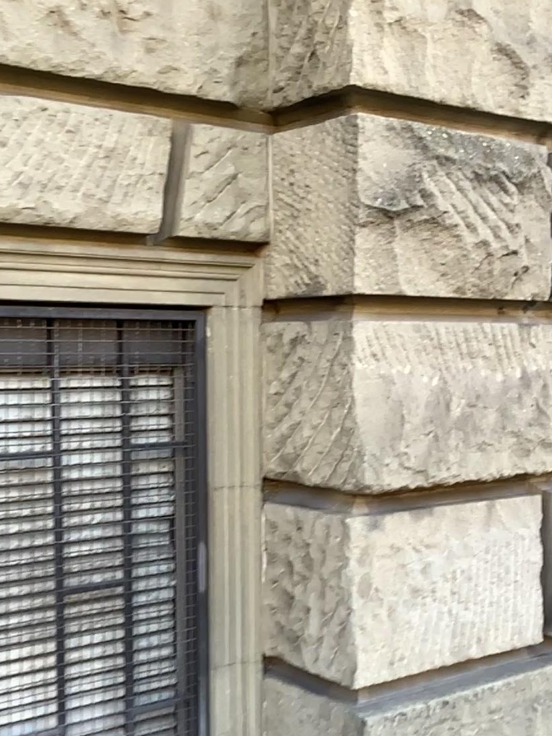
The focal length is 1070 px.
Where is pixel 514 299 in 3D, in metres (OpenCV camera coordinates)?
(0.67, -0.19, 2.96)

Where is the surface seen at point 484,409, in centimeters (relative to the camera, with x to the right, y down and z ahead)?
(58, 12, 294)

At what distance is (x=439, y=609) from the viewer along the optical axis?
2879mm

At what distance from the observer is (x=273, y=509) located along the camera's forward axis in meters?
2.83

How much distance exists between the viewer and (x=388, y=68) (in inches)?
109

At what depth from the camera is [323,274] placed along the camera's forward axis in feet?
8.83

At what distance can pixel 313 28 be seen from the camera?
2.79m

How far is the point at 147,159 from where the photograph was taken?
2728mm

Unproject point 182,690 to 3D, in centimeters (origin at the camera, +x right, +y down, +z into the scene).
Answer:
(-26, 91, 297)

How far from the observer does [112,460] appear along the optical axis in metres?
2.92

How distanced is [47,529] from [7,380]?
42 cm

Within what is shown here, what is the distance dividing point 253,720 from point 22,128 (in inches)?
66.4

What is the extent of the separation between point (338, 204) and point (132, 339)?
0.68 m

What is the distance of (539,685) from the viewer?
10.0ft

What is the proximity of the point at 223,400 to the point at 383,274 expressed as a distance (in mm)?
566

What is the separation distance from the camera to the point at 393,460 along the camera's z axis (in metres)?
2.73
